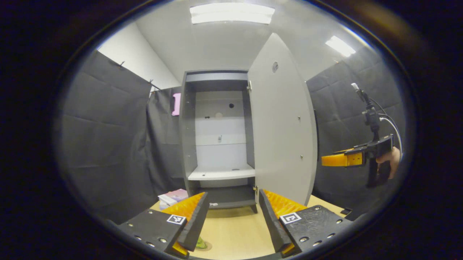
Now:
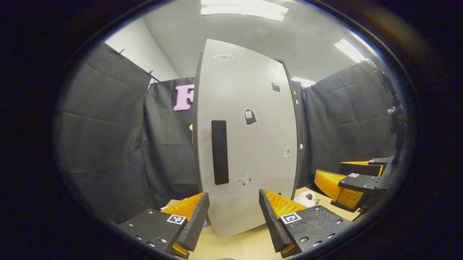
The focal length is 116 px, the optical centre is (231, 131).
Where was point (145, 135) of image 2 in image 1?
[148, 137]
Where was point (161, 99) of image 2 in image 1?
[161, 105]
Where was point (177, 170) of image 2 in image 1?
[175, 166]
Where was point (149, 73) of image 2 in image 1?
[149, 82]
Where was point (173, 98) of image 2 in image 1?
[171, 104]
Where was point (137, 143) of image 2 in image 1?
[141, 143]
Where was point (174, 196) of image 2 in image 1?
[172, 189]
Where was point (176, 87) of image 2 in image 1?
[174, 95]
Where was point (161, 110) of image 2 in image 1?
[162, 115]
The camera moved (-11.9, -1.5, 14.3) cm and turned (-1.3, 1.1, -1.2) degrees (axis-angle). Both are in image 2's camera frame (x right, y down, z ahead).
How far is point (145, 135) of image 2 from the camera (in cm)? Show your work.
In image 1: (148, 137)
Lens distortion: too large to triangulate
Estimated depth ≈ 81.5 cm
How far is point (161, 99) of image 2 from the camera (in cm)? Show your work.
In image 1: (161, 105)
Lens distortion: too large to triangulate
Estimated depth ≈ 94.9 cm
